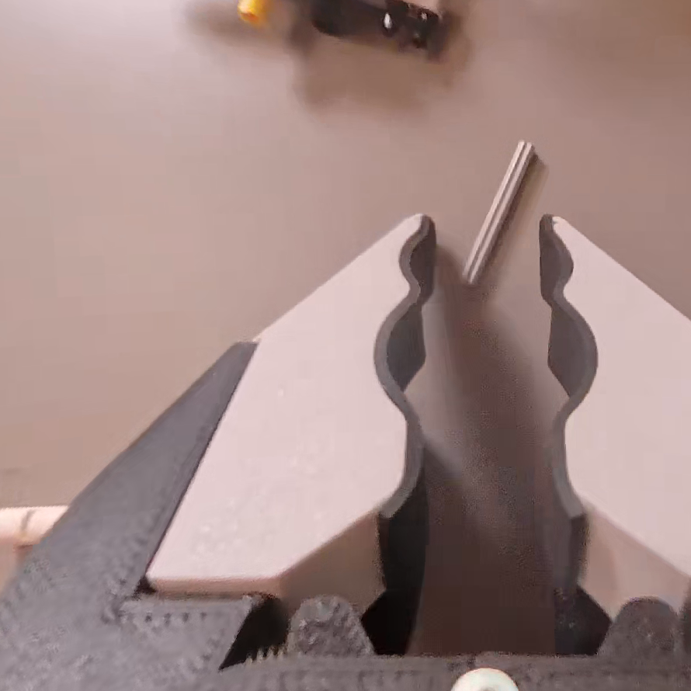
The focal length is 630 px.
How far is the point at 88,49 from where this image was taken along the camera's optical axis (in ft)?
0.589

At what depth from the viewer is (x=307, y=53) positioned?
16.6cm

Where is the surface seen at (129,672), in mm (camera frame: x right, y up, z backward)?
(-18, -28, -65)

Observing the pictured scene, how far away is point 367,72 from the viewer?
0.162 m

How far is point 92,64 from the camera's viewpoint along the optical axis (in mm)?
179

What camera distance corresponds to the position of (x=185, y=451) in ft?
0.280

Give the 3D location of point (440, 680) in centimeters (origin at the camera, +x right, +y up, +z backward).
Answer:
(0.9, -2.7, -5.5)

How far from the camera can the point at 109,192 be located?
174 millimetres

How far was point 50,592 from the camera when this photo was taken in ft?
0.241

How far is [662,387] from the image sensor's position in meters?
0.080

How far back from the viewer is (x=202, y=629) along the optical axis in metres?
0.067
